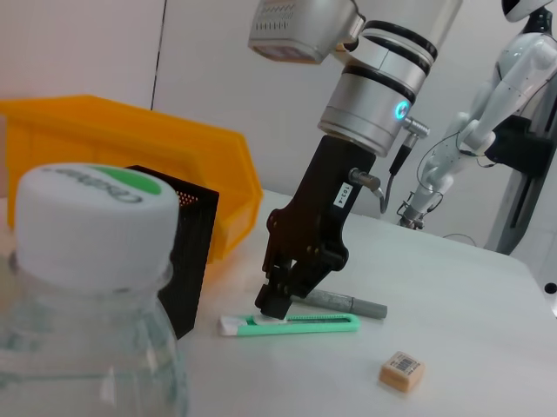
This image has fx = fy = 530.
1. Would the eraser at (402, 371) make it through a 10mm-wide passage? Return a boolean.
false
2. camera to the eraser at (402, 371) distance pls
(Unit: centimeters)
37.9
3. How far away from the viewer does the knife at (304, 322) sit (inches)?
16.9
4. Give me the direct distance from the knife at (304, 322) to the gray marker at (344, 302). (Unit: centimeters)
6.0
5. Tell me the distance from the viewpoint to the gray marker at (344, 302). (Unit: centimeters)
47.4
